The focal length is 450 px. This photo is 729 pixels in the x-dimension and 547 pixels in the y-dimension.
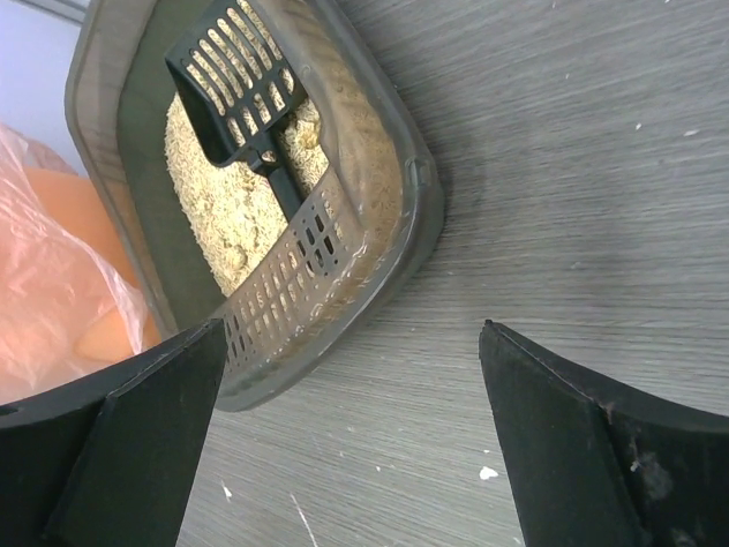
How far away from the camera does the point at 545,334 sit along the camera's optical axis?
0.800 feet

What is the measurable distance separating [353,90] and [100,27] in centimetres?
27.1

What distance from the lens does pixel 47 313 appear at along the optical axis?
372 millimetres

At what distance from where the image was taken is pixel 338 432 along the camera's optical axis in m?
0.338

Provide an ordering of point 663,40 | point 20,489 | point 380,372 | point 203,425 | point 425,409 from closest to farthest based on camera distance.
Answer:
point 20,489 → point 203,425 → point 663,40 → point 425,409 → point 380,372

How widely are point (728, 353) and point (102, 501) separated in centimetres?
23.4

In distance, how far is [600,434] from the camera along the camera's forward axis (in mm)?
77

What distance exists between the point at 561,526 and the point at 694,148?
18.9 centimetres

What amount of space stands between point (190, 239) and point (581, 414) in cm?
40.1

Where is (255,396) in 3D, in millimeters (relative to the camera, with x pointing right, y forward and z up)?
(-72, 297, -81)

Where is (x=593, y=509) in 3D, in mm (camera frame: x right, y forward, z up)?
(40, 79, -42)

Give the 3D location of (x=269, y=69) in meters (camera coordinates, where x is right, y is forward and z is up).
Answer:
(-0.073, 0.347, 0.157)

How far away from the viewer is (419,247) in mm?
235

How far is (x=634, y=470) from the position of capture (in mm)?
68

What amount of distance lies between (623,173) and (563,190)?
1.12 inches

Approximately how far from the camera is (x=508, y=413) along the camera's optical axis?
0.402 feet

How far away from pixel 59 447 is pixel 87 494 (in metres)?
0.013

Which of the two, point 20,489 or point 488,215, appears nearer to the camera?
point 20,489

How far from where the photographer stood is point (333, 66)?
237 mm

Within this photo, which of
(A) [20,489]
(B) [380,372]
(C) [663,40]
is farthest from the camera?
(B) [380,372]

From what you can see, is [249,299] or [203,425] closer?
[203,425]

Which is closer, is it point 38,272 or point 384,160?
point 384,160

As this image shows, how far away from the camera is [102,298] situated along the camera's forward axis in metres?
0.405
